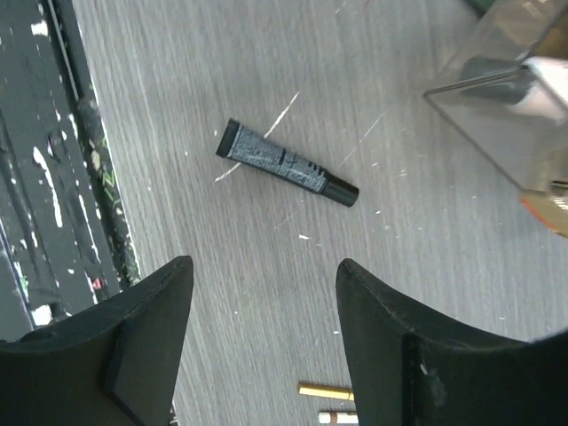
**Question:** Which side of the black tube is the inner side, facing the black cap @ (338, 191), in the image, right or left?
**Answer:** Right.

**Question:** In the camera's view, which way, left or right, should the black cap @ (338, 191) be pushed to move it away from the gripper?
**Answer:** Right.

